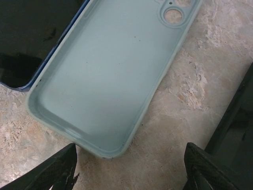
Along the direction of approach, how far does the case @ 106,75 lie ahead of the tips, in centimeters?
Around 3.7 cm

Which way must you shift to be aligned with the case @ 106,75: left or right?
Left

